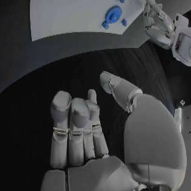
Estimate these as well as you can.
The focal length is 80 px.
How far does the camera sit from point (46, 38)? -> 190 mm
What's the distance between point (115, 55) and point (105, 19)? -> 784 mm
Does the camera see point (51, 48) from a shorter distance than point (180, 87)? Yes or no? -> yes
